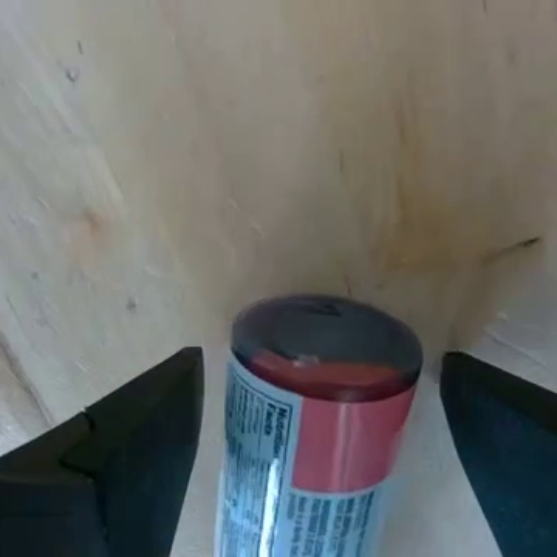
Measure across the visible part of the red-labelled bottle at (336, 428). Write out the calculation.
Physical span ≈ 3.2 cm
Edges: (225, 422), (401, 433)
Apparent span = √((401 - 225)² + (433 - 422)²) = 176 px
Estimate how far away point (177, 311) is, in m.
0.11
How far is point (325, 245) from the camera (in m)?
0.10
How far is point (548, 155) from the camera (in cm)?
9.4
